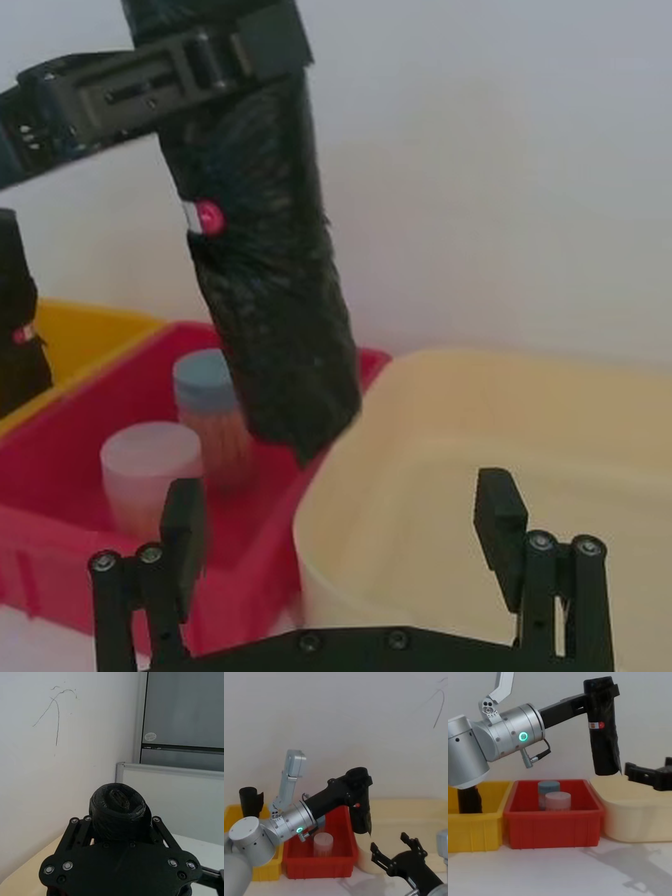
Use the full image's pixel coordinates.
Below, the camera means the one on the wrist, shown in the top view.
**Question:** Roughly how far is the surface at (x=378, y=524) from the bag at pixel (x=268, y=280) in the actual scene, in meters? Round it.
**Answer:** 0.23 m

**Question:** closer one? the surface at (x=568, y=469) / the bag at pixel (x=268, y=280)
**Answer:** The bag at pixel (x=268, y=280)

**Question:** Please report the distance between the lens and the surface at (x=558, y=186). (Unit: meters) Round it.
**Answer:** 0.44 m

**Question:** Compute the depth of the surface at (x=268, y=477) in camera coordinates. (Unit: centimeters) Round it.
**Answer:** 44 cm

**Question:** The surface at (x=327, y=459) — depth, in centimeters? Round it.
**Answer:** 33 cm

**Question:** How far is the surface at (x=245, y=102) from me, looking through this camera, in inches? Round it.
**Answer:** 8 in

